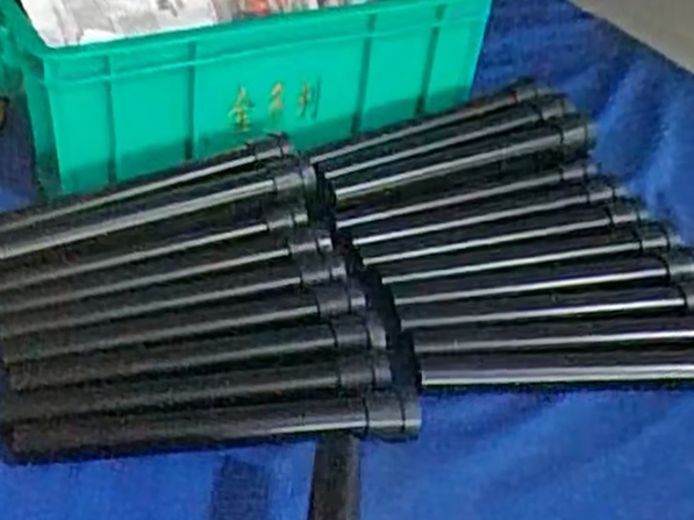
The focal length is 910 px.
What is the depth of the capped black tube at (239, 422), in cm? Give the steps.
Opposite edges: (4, 440), (421, 411)
True size ≈ 26.1 cm
Size in pixels = √((421 − 4)² + (440 − 411)²) = 418 px
Distance from the camera = focal length × true size / size in pixels = 910 × 26.1 / 418 = 56.8 cm
